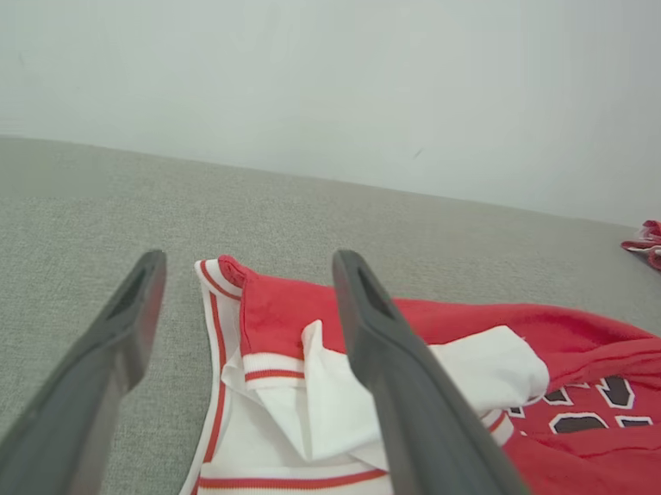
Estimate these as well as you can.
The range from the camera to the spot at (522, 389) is 22.6 cm.
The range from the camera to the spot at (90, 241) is 26.4 cm.
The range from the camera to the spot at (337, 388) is 19.7 cm.
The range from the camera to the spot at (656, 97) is 72.0 cm.
